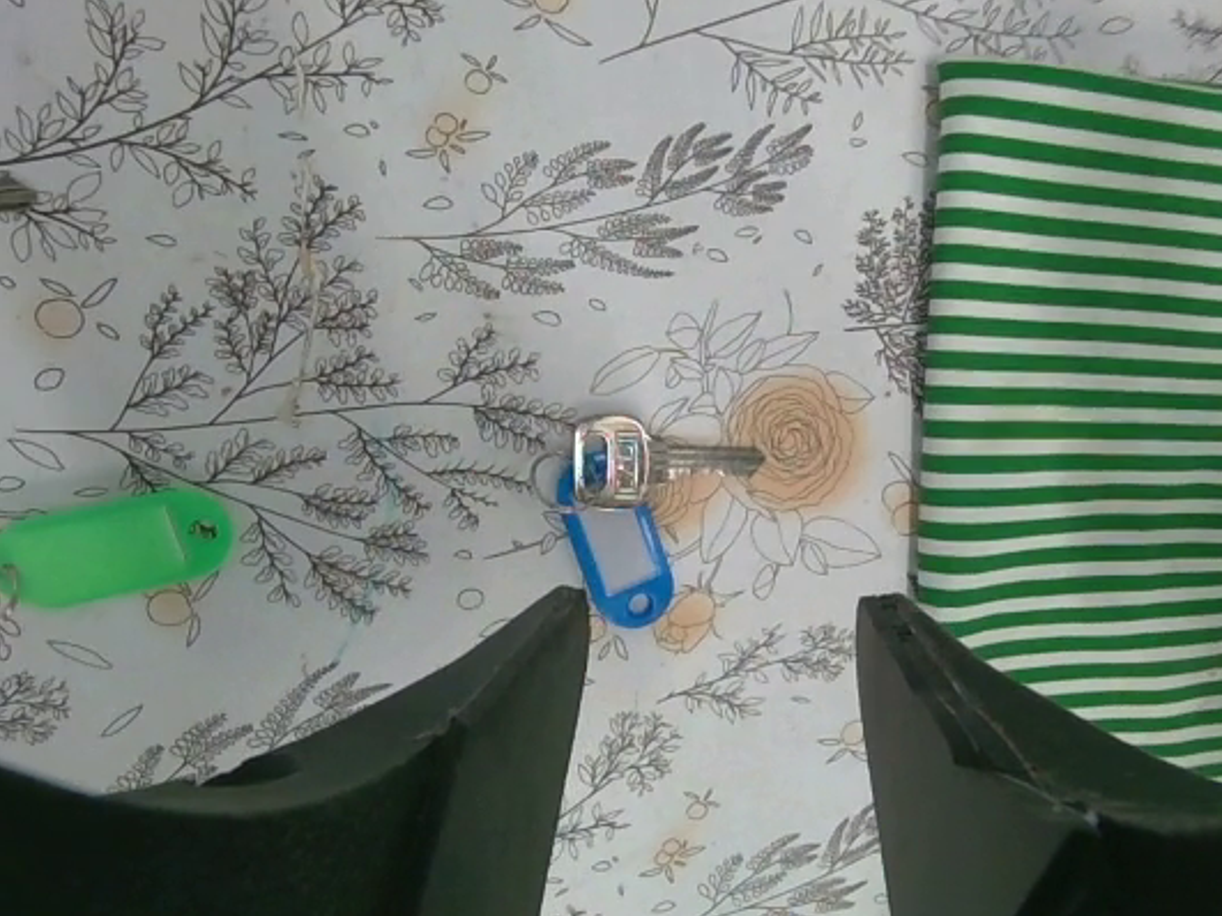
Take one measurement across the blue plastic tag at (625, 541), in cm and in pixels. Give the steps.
Actual size ≈ 2.2 cm
Edge pixels: (576, 559), (656, 531)
Size in pixels = √((656 - 576)² + (559 - 531)²) = 85 px
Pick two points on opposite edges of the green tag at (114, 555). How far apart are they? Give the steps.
Actual size ≈ 2.1 cm
Edge pixels: (104, 505), (122, 593)
Size in pixels = √((122 - 104)² + (593 - 505)²) = 90 px
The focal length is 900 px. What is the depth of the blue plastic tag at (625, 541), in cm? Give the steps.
Depth = focal length · actual size / size in pixels = 900 · 2.2 / 85 = 23.3 cm
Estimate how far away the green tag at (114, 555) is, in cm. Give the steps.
Depth = focal length · actual size / size in pixels = 900 · 2.1 / 90 = 21.0 cm
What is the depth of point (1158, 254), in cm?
26.5
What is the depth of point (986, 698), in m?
0.096
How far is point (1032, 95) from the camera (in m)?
0.239
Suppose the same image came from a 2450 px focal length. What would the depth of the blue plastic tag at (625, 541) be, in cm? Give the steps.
Depth = focal length · actual size / size in pixels = 2450 · 2.2 / 85 = 63.4 cm
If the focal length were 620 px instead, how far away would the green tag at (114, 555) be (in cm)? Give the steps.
Depth = focal length · actual size / size in pixels = 620 · 2.1 / 90 = 14.5 cm
